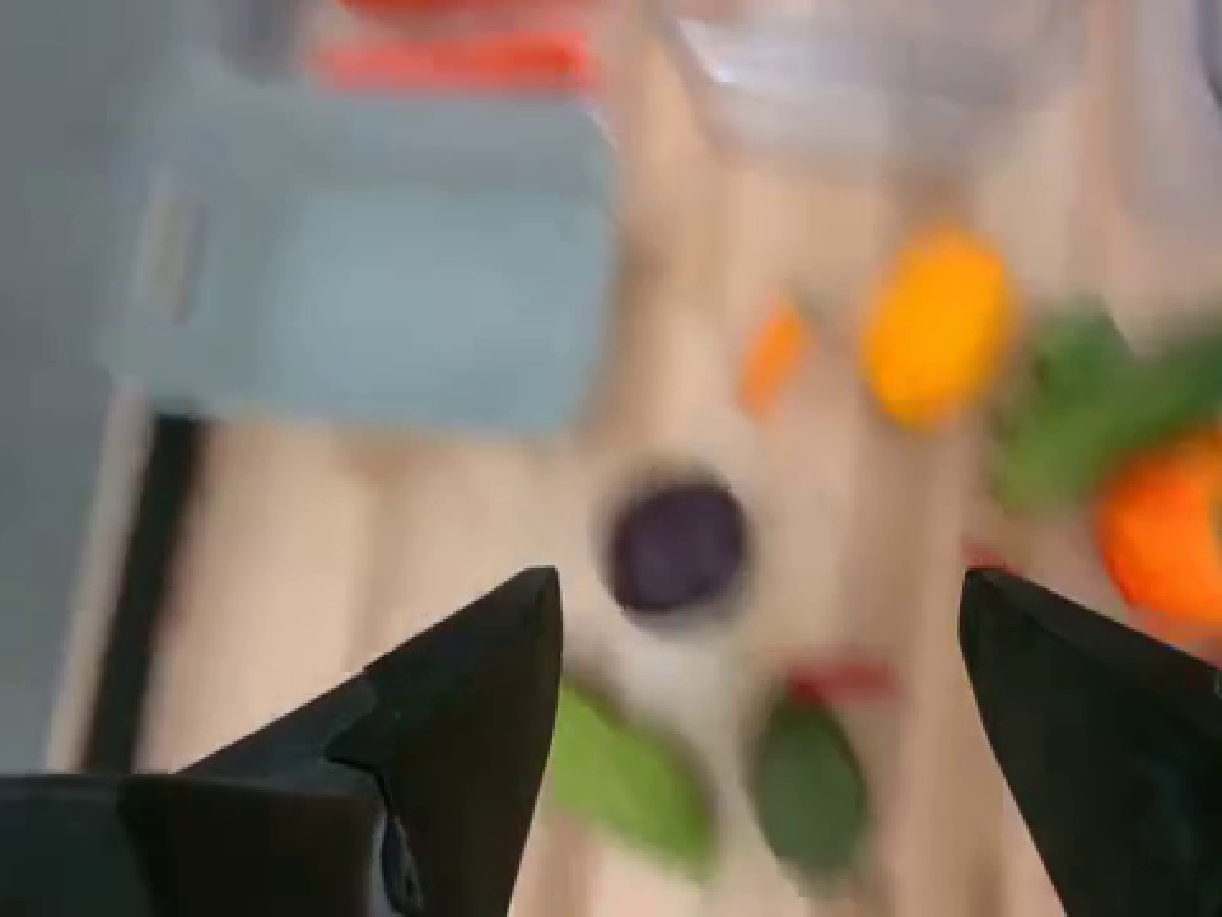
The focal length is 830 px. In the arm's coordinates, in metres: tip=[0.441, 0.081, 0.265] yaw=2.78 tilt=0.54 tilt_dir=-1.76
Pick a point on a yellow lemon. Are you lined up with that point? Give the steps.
Yellow lemon: pixel (940, 319)
Spot straight below the gripper: (772, 619)
Offset right in the image ≈ 0.069 m
Offset up in the image ≈ 0.116 m
Image right, in the arm's axes = (cos(yaw), sin(yaw)) = (cos(2.78), sin(2.78)) = (-0.935, 0.354)
Image up, in the arm's axes = (-sin(yaw), cos(yaw)) = (-0.354, -0.935)
Move = offset right · image right + offset up · image up = 0.069 · (-0.935, 0.354) + 0.116 · (-0.354, -0.935) = (-0.106, -0.084) m
New position = tip + move = (0.441, 0.081) + (-0.106, -0.084) = (0.335, -0.003) m
Distance to move = √((-0.106)² + (-0.084)²) = 0.135 m
Lined up (within 0.02 m)? 0.135 ≥ 0.02, so no
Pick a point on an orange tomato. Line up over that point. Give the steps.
Orange tomato: pixel (1213, 518)
Spot straight below the gripper: (772, 619)
Offset right in the image ≈ 0.161 m
Offset up in the image ≈ 0.034 m
Image right, in the arm's axes = (cos(yaw), sin(yaw)) = (cos(2.78), sin(2.78)) = (-0.935, 0.354)
Image up, in the arm's axes = (-sin(yaw), cos(yaw)) = (-0.354, -0.935)
Move = offset right · image right + offset up · image up = 0.161 · (-0.935, 0.354) + 0.034 · (-0.354, -0.935) = (-0.163, 0.025) m
New position = tip + move = (0.441, 0.081) + (-0.163, 0.025) = (0.278, 0.106) m
Distance to move = √((-0.163)² + 0.025²) = 0.165 m
Lined up already (within 0.02 m)? 0.165 ≥ 0.02, so no
